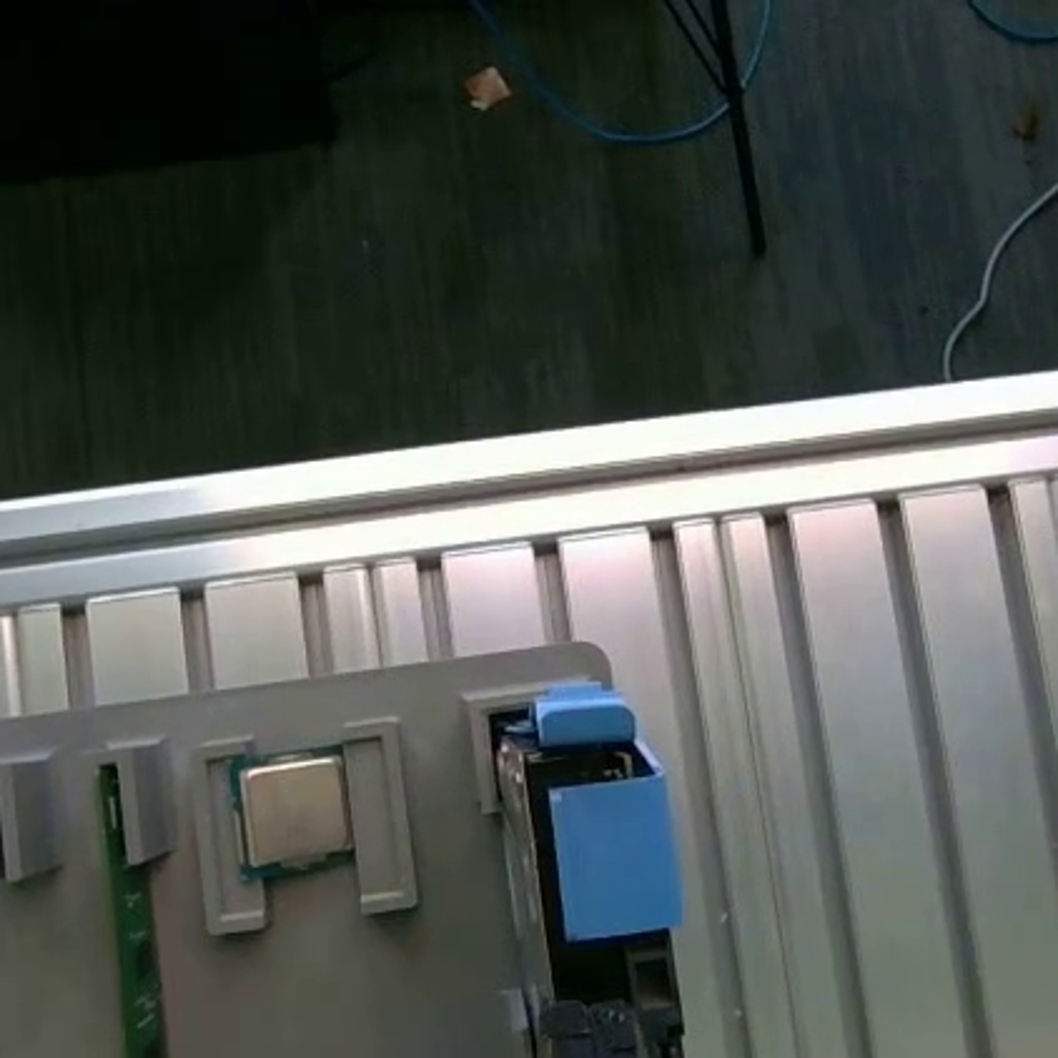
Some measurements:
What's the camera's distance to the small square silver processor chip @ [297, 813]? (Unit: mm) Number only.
306
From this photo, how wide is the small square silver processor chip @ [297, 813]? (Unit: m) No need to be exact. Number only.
0.03
